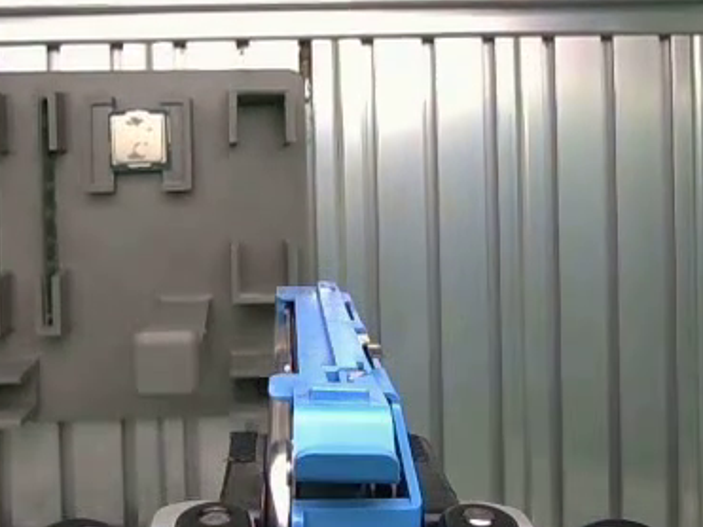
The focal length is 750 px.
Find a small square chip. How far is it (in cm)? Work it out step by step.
Pixel: (135, 139)
Endpoints: (139, 110), (139, 169)
Size in pixels = 169 - 110 = 59 px
Real size ≈ 3.6 cm
Distance from the camera = focal length × real size / size in pixels = 750 × 3.6 / 59 = 45.8 cm
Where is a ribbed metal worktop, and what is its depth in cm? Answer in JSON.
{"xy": [594, 281], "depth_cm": 49.3}
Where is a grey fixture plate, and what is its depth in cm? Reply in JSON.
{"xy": [141, 281], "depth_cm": 46.9}
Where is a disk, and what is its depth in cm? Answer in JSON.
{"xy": [338, 395], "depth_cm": 13.9}
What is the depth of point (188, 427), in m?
0.478
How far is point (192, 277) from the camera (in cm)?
47.0
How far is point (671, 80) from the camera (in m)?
0.494
